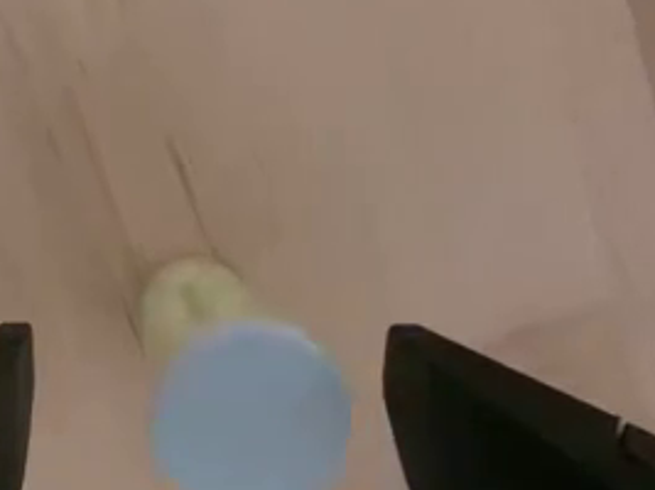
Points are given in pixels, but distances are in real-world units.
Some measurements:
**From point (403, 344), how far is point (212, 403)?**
25 millimetres

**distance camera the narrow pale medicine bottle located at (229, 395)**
102 millimetres

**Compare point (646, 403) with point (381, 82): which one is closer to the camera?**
Point (381, 82)

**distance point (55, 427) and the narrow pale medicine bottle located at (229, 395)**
73 millimetres

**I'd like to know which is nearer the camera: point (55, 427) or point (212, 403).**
Point (212, 403)

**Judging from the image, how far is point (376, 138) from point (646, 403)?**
86 millimetres

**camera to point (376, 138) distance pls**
167 millimetres

